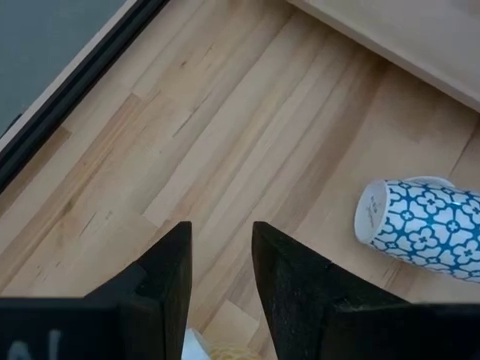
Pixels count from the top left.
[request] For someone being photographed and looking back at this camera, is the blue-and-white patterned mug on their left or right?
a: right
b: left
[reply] b
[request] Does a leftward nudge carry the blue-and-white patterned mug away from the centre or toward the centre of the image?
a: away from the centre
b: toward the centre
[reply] b
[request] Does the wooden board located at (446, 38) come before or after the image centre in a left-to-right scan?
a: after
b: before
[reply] a
